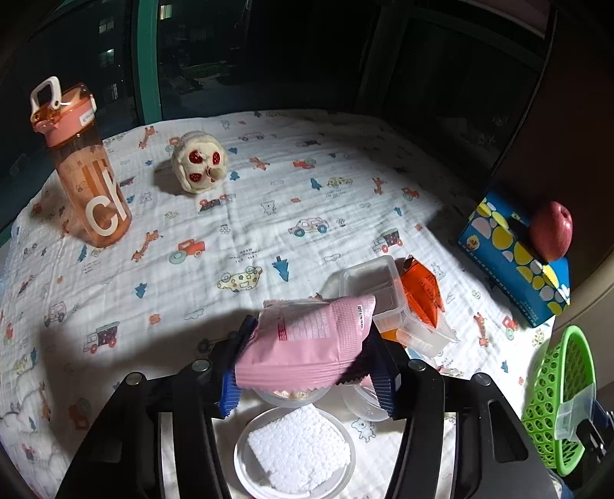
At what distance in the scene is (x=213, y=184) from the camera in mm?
316

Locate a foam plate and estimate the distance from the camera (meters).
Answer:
(295, 453), 0.125 meters

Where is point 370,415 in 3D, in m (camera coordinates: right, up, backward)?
(0.049, -0.120, -0.150)

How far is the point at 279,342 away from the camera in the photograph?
0.09 m

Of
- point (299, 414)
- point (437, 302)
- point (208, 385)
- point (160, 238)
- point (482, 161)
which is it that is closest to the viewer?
point (208, 385)

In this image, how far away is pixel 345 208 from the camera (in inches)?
13.19

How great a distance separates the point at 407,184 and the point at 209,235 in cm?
36.2

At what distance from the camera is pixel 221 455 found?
0.448 ft

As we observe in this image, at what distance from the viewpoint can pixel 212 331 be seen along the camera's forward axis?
8.05 inches

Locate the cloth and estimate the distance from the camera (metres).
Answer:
(269, 184), 0.345 metres

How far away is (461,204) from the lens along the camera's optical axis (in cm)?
40.9

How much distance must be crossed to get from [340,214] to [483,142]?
0.46 meters

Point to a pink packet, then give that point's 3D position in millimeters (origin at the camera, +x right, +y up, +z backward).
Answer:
[311,342], at (2, -34, -95)

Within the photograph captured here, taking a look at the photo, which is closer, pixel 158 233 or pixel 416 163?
pixel 158 233

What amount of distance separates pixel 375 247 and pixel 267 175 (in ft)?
0.67

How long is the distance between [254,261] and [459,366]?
266 millimetres

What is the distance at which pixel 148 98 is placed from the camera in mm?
291

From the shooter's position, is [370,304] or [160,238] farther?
[160,238]

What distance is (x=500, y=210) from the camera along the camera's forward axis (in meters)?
0.27

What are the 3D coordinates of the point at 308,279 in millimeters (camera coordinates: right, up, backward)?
(2, -20, -255)
